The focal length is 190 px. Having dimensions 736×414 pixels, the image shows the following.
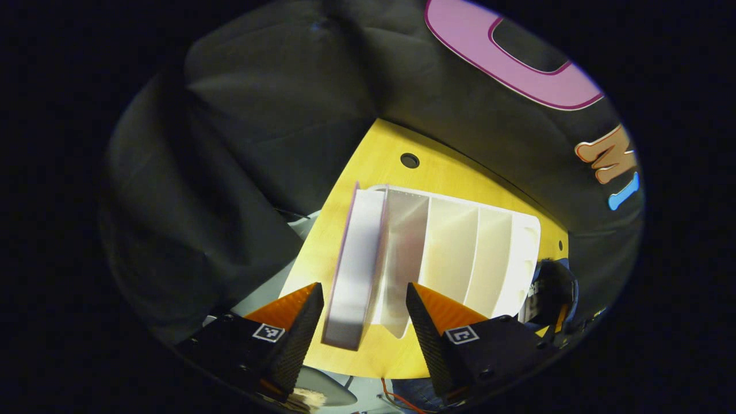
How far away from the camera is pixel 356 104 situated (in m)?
0.41

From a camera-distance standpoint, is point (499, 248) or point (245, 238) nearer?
point (499, 248)

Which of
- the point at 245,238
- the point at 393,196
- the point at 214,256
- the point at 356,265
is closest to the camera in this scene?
the point at 356,265

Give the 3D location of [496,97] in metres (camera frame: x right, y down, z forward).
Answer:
(0.234, -0.234, 0.210)

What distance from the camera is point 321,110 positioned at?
15.54 inches

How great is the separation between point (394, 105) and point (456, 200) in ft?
1.10

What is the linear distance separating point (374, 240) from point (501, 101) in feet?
1.17

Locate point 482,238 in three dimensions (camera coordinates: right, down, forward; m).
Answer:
(0.228, 0.065, 0.312)

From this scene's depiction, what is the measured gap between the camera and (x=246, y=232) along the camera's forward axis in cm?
52.7

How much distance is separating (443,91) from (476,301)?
0.47 metres

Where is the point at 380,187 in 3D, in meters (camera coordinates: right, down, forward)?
(0.013, -0.027, 0.188)

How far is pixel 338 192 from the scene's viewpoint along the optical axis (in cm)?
39.8

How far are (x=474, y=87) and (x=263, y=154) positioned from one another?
0.52 meters

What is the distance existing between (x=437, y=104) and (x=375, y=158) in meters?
0.23

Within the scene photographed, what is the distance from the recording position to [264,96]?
264mm

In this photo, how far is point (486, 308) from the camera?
0.24 meters

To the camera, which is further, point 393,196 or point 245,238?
point 245,238

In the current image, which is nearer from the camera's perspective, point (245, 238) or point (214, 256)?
point (214, 256)

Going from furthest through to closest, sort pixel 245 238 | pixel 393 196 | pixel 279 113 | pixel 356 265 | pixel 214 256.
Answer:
pixel 245 238
pixel 214 256
pixel 279 113
pixel 393 196
pixel 356 265

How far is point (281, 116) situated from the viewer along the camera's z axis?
34.6cm

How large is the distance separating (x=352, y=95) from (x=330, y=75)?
3.82 inches

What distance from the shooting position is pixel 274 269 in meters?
0.90

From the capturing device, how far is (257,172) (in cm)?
45.3
